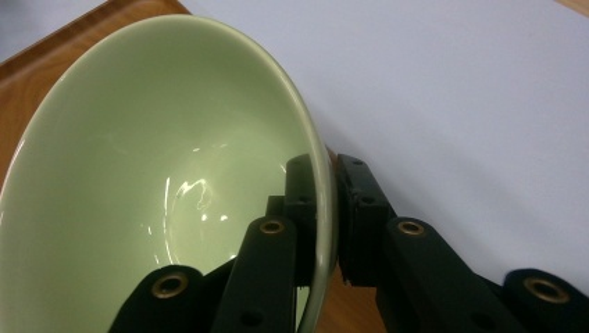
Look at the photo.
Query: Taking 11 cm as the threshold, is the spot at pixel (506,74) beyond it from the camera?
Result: Yes.
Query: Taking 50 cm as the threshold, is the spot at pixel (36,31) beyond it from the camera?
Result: No.
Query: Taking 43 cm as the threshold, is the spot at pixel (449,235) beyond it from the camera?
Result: No.
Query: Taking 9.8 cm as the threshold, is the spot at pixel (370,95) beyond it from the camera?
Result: Yes.
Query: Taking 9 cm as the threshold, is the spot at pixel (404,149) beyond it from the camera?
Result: Yes.
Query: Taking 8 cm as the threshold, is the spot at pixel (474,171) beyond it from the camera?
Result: Yes.
